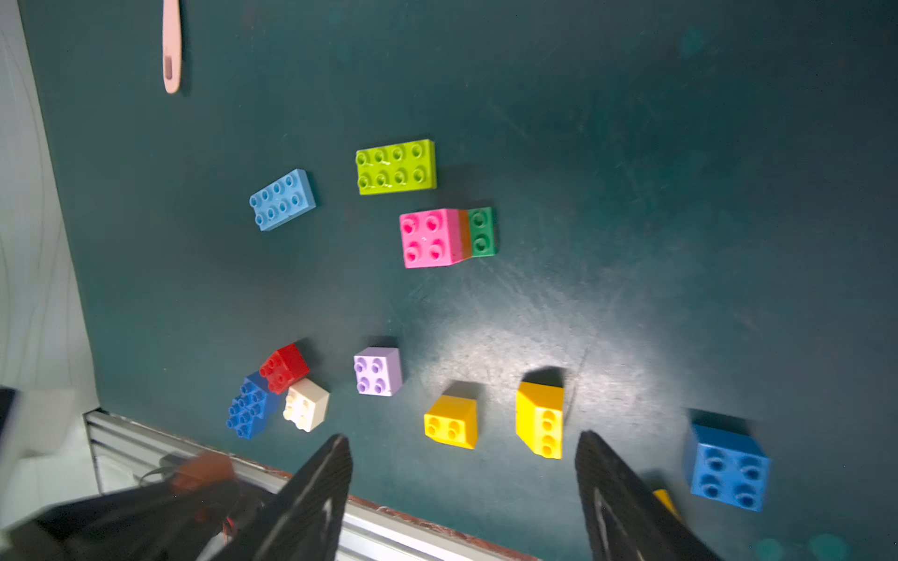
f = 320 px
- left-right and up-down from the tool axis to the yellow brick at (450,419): 0.004 metres to the left and 0.101 metres down
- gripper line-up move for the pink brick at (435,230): 0.013 metres to the left and 0.027 metres up
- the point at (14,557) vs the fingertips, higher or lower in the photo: lower
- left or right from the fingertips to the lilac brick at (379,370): left
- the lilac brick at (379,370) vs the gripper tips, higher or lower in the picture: higher
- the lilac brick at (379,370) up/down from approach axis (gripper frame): 0.088 metres down
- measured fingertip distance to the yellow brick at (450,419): 0.142 metres
